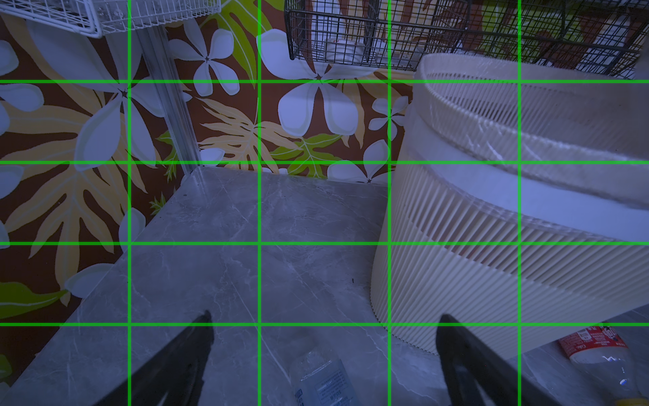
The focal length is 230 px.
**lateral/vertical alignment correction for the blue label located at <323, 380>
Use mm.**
Slide 2 millimetres to the right and 180 millimetres down.

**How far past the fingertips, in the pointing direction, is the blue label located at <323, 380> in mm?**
Looks like 75 millimetres.

